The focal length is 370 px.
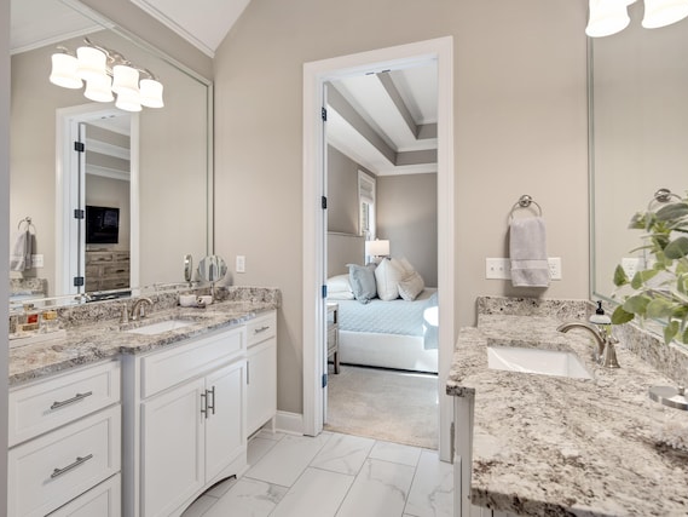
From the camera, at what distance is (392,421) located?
2.55 metres

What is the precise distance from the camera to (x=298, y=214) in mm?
2413

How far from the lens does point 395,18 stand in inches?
86.1

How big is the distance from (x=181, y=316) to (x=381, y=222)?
16.8 ft

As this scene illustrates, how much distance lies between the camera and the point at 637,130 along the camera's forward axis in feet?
4.16

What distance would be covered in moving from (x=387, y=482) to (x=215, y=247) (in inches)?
71.7

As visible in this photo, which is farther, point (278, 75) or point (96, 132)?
point (278, 75)

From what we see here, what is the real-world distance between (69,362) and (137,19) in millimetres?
1941

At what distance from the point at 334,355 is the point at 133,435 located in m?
2.26

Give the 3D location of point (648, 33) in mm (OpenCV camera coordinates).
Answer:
(1006, -741, 1210)

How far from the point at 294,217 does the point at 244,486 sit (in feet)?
4.98

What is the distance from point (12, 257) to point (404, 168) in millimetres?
5736

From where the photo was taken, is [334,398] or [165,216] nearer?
[165,216]

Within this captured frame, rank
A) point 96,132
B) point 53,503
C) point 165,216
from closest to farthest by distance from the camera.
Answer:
1. point 53,503
2. point 96,132
3. point 165,216

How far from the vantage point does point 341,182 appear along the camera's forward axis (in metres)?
5.23

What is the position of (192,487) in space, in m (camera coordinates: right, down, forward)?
(-0.66, 1.00, 1.66)

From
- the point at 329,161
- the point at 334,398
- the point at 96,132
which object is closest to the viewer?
the point at 96,132

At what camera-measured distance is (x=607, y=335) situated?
1.07m

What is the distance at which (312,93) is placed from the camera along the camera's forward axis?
2359mm

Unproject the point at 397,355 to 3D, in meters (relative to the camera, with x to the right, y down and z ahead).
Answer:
(0.49, 0.89, 3.42)

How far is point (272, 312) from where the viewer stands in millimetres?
2419

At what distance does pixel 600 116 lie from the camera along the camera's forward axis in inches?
65.6

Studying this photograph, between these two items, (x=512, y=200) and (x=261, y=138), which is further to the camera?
(x=261, y=138)
